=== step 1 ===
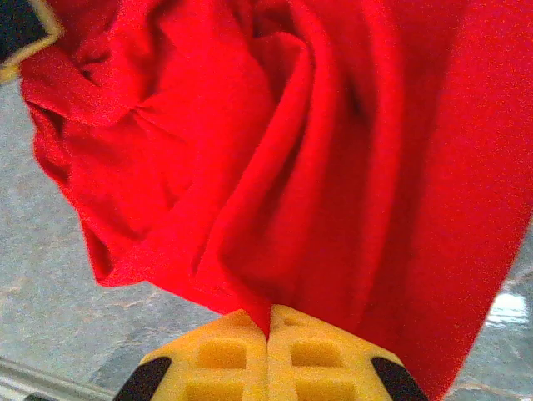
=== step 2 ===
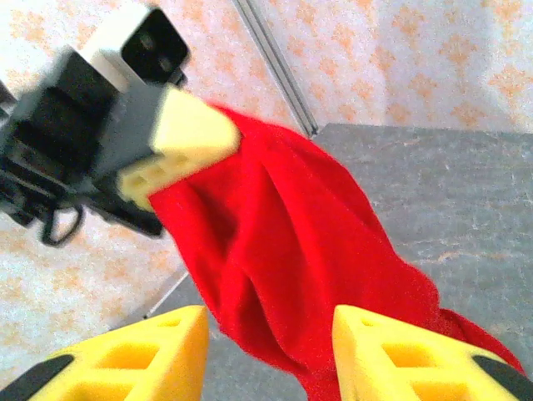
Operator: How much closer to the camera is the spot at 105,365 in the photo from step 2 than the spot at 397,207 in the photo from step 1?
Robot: 4.0 inches.
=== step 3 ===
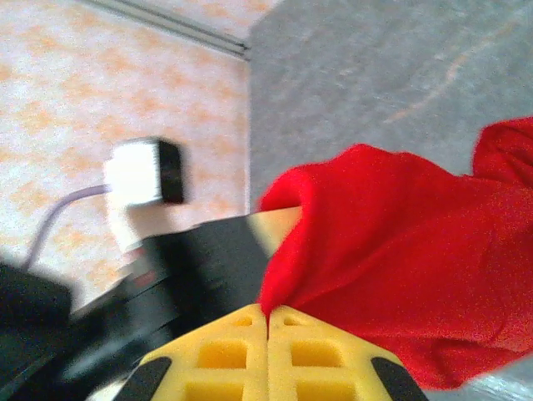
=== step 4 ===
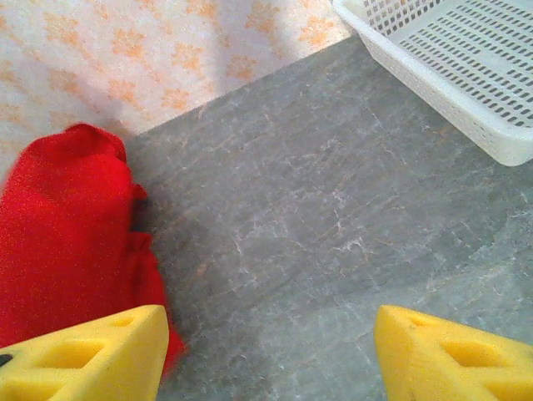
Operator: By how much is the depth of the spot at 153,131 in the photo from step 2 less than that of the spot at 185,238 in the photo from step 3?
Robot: 1.3 inches.
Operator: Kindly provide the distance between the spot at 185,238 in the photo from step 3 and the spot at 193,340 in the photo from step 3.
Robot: About 4.5 inches.
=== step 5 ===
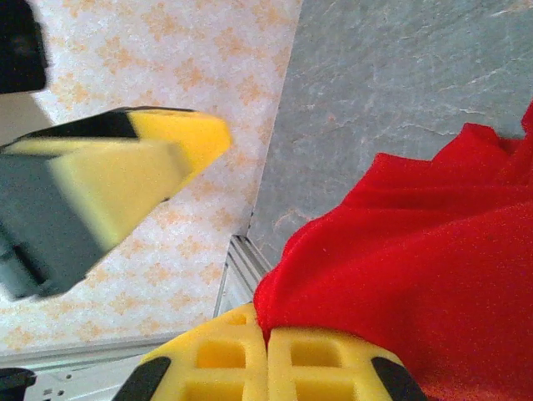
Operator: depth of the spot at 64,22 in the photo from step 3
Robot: About 24.1 inches.
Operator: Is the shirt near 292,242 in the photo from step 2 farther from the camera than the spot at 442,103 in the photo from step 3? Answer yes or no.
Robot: No.
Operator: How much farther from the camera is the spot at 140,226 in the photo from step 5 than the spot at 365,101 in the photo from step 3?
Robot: 6.9 inches.
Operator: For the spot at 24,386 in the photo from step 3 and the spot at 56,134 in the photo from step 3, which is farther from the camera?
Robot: The spot at 56,134 in the photo from step 3.
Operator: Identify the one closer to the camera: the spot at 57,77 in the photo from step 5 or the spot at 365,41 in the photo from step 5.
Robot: The spot at 365,41 in the photo from step 5.
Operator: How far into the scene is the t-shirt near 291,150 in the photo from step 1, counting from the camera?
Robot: About 6.6 inches.
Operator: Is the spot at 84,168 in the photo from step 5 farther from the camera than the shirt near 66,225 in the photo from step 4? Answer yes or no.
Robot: No.
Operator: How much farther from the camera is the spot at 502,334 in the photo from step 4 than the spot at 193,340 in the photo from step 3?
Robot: 8.4 inches.
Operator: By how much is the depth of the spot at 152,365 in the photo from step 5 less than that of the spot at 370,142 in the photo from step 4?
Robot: 14.7 inches.
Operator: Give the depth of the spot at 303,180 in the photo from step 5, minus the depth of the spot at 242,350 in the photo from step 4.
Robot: 5.5 inches.
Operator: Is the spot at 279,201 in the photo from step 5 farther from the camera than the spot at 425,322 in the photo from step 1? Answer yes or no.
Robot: Yes.
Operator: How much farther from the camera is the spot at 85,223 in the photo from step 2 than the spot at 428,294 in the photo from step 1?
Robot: 19.8 inches.
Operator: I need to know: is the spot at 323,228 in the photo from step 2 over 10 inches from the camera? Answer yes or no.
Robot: No.
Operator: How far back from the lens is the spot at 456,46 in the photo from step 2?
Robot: About 20.4 inches.
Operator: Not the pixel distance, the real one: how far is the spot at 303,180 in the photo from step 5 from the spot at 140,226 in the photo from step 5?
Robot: About 14.4 inches.
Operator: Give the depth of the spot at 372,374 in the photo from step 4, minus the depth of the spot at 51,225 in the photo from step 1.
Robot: -3.0 inches.
